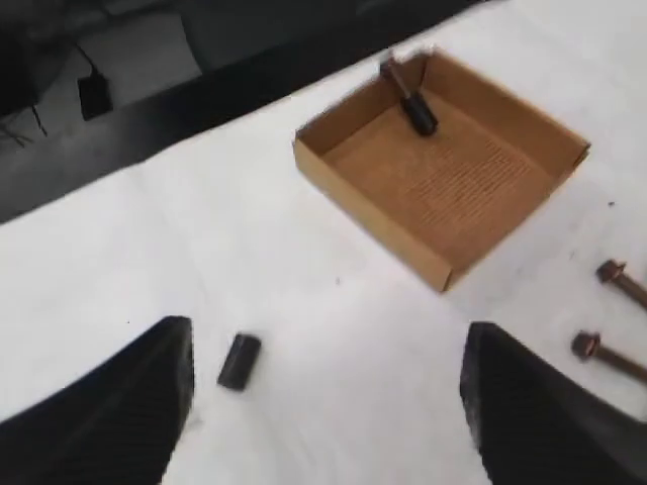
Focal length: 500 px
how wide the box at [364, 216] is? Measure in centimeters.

16.3cm, roughly.

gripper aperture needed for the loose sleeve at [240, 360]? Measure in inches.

I'd estimate 0.7in.

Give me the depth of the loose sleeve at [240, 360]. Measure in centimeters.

Depth: 30.9cm.

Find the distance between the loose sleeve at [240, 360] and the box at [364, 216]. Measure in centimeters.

That's roughly 12.8cm.

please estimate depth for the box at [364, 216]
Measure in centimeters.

Around 35.4cm.

